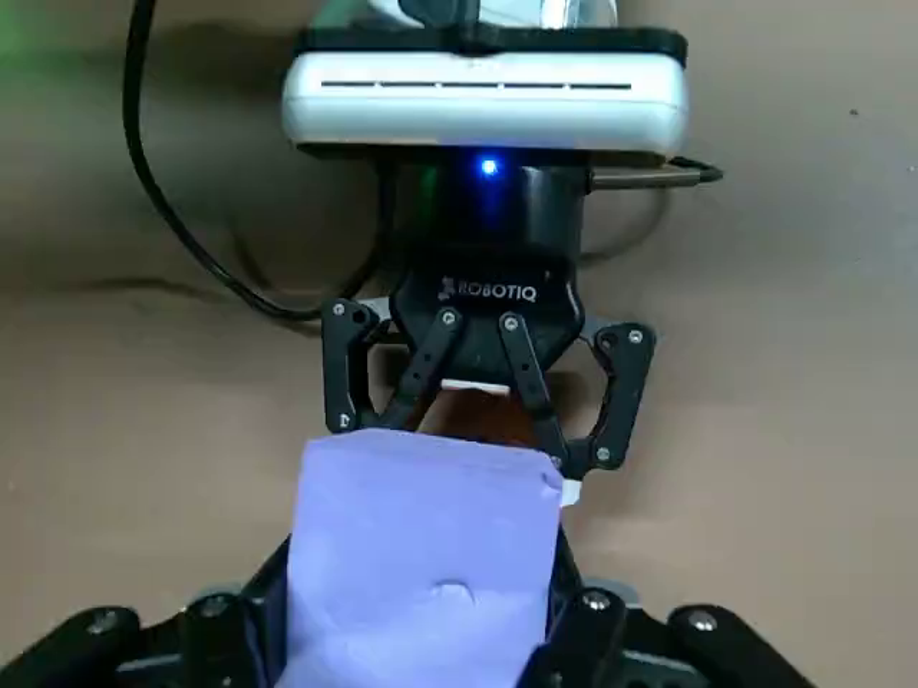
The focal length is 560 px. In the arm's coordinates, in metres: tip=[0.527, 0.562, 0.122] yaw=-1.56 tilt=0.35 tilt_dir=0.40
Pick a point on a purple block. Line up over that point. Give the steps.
Purple block: pixel (422, 545)
Where the gripper would land: (430, 540)
Offset right in the picture ~ 0.005 m
Offset up in the picture ~ 0.004 m
Picture right, in the arm's axes = (cos(yaw), sin(yaw)) = (cos(-1.56), sin(-1.56)) = (0.011, -1.000)
Picture up, in the arm's axes = (-sin(yaw), cos(yaw)) = (1.000, 0.011)
Move = offset right * picture right + offset up * picture up = 0.005 * (0.011, -1.000) + 0.004 * (1.000, 0.011) = (0.004, -0.005) m
Goal = tip + move = (0.527, 0.562) + (0.004, -0.005) = (0.531, 0.557) m
Length of the move = sqrt(0.004**2 + (-0.005)**2) = 0.006 m
Lined up already (within 0.02 m)? 0.006 < 0.02, so yes
